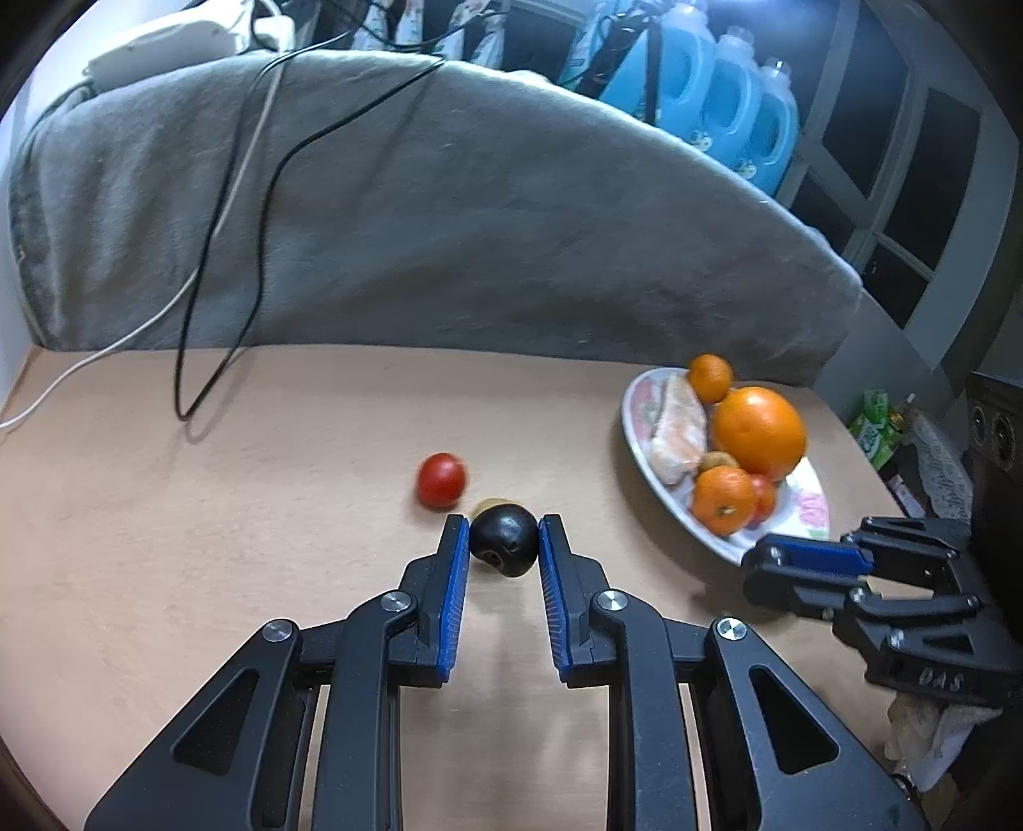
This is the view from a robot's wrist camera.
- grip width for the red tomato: 2 centimetres
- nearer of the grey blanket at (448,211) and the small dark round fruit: The small dark round fruit
